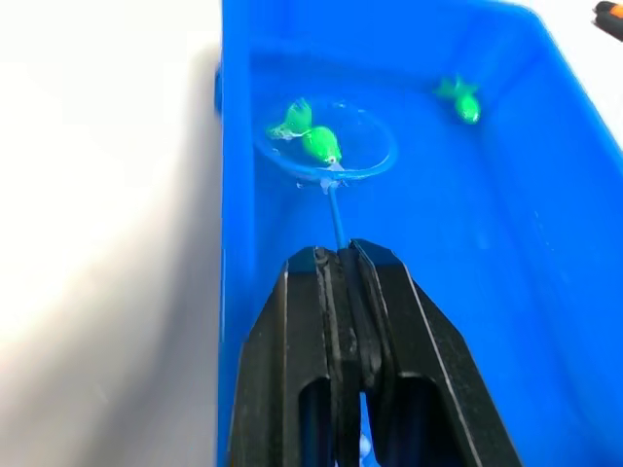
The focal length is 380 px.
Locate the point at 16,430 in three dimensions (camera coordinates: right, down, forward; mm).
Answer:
(-102, 69, 130)

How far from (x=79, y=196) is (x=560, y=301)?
24.7 cm

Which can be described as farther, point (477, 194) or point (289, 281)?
point (477, 194)

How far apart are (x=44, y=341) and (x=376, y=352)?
14.3 centimetres

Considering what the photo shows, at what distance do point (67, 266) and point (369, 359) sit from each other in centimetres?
15.3

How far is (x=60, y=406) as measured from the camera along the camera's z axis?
13.7 centimetres

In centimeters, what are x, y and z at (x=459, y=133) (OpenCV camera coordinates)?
(9.9, -6.5, 25.2)

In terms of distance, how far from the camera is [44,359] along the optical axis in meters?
0.14

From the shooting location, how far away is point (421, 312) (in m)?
0.07

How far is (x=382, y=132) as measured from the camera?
0.21 metres

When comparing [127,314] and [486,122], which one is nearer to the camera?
[127,314]

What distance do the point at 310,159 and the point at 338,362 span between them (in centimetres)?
14.0

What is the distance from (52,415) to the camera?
135 millimetres

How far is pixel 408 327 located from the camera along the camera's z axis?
6.2cm

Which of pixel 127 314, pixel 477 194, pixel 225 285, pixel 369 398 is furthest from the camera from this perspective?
pixel 477 194

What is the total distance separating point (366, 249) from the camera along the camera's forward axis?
0.08m

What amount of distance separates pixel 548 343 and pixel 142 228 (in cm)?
21.0

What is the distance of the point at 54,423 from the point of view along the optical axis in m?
0.13

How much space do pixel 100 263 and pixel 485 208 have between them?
20.7 cm

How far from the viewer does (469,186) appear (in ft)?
0.76

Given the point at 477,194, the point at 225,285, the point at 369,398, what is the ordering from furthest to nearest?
1. the point at 477,194
2. the point at 225,285
3. the point at 369,398

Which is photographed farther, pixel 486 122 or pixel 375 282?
pixel 486 122

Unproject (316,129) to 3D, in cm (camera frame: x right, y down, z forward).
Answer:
(0.3, -5.1, 19.0)
